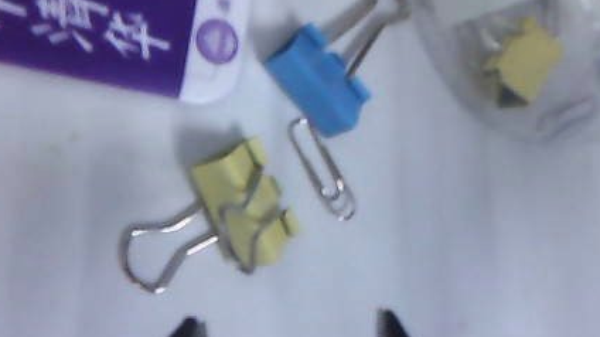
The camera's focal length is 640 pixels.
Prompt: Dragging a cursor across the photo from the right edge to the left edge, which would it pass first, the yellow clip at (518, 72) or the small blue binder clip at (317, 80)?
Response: The yellow clip.

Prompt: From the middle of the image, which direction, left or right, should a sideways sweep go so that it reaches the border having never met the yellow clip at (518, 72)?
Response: Left.

